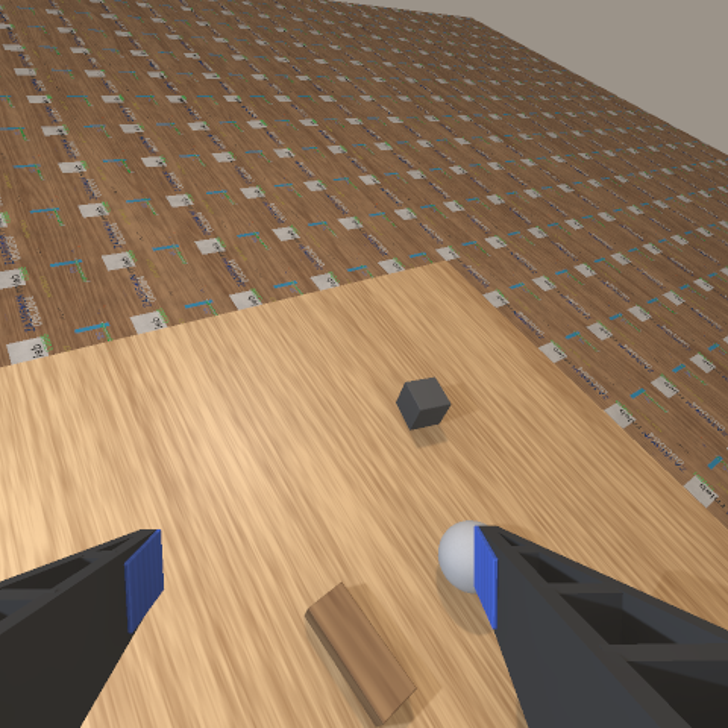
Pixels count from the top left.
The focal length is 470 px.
The gripper should point straight at the block at column 360, row 654. How far must it move in each in-plane direction, in cm?
1 cm right / 12 cm down.
what's the side-to-side gap from the fingers to the ball
(Unit: cm)
7 cm right.
Measure how far the cube at column 422, row 402 is from the gripper's fingertips. (Unit: cm)
About 26 cm.
The spot at pixel column 223, row 487: left or right of the hand?
Left.
